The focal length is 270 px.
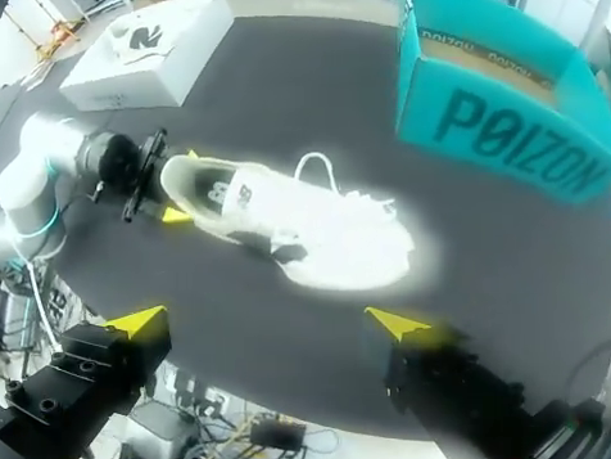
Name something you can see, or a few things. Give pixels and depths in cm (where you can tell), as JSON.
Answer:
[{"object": "shoe", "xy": [290, 225], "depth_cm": 25.7}, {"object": "teal shoebox", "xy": [508, 121]}]

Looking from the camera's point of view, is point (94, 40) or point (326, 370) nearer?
point (326, 370)

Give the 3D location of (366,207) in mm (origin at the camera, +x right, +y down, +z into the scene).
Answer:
(59, -20, 257)

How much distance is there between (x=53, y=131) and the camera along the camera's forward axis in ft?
0.89

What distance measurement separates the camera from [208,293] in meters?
0.33

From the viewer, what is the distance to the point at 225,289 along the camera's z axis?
333mm

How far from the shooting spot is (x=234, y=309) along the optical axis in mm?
325

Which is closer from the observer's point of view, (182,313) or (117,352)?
(117,352)

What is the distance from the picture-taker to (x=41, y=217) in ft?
0.90

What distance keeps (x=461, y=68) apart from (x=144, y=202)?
42.6 centimetres

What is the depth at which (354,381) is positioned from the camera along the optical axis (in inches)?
11.38

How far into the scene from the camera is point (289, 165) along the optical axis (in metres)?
0.37

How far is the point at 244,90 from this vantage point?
16.46 inches

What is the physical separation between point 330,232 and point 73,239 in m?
0.48

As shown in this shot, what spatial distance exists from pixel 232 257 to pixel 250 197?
0.13m

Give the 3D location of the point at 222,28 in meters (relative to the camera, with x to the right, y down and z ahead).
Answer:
(-0.169, -0.445, 0.461)

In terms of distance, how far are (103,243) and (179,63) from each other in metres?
0.35

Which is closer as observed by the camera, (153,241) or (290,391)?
(290,391)
